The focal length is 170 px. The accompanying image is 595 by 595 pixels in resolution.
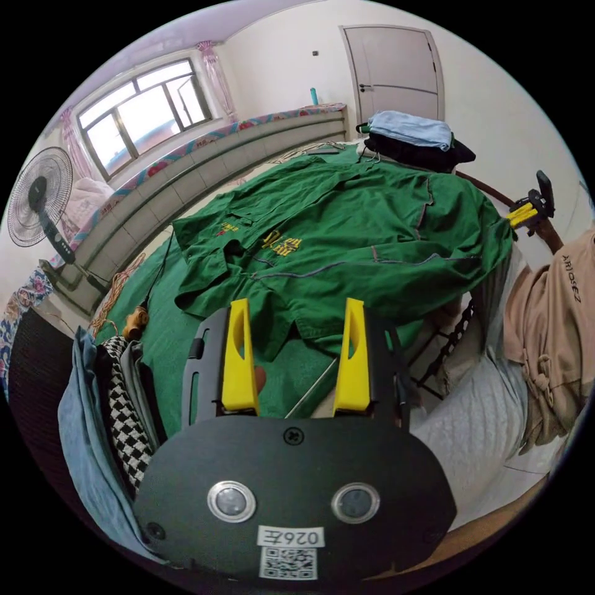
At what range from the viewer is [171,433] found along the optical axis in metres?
0.213

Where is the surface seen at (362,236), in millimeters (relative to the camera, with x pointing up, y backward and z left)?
(141, -340, -132)

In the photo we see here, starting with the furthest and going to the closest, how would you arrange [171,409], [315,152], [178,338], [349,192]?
1. [315,152]
2. [349,192]
3. [178,338]
4. [171,409]

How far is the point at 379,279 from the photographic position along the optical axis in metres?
0.246

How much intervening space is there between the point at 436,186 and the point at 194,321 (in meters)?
0.757

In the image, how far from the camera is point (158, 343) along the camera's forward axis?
33.1 centimetres

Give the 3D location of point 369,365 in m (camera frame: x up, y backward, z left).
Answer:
(-0.030, -0.075, -0.032)

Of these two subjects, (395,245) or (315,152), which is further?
(315,152)

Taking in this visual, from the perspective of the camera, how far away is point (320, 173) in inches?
23.17

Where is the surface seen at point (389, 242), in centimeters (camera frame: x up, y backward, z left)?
(12.6, -32.0, -18.5)

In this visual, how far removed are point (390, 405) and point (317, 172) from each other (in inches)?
30.63

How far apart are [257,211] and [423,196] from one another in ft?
1.713

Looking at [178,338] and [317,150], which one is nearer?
[178,338]

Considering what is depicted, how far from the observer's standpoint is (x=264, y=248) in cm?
39.9

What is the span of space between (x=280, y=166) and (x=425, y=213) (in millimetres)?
759

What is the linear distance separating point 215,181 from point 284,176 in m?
0.931

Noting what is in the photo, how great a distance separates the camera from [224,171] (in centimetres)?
116.5

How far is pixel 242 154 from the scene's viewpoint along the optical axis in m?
1.171

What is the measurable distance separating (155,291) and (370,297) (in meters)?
0.594

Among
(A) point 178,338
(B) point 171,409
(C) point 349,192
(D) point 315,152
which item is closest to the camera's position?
(B) point 171,409

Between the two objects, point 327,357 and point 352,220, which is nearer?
point 327,357

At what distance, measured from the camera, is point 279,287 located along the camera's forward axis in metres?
0.295

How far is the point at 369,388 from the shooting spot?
66 mm
